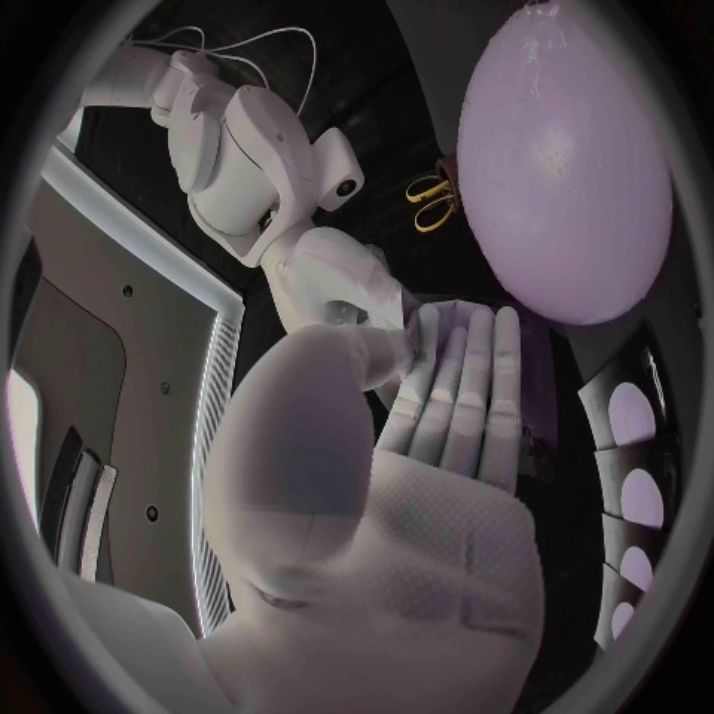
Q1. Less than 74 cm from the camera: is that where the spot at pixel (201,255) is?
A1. no

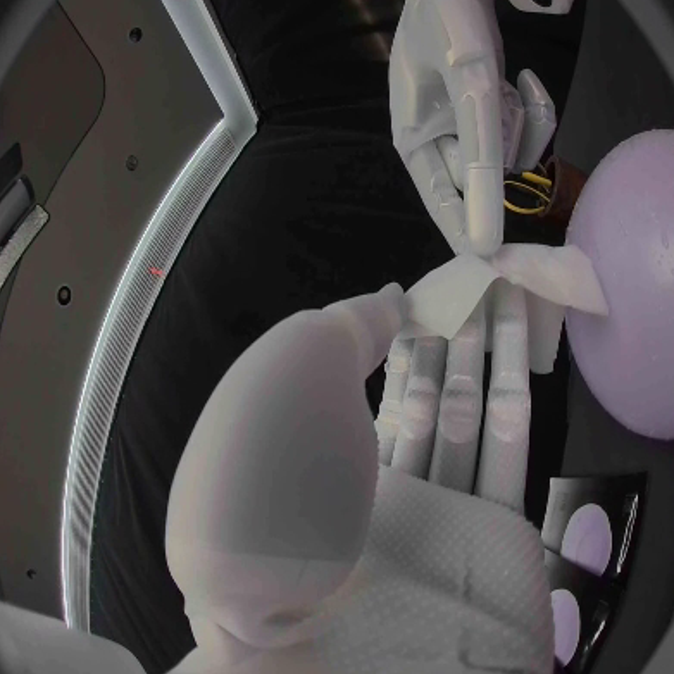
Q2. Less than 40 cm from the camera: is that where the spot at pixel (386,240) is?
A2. no

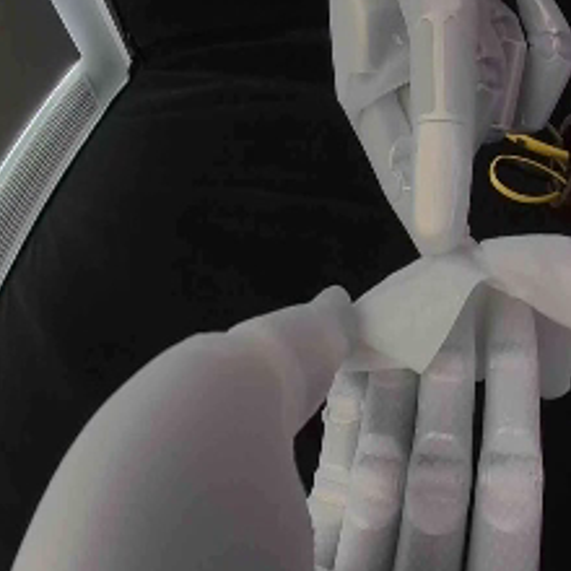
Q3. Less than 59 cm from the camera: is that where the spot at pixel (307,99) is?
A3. no

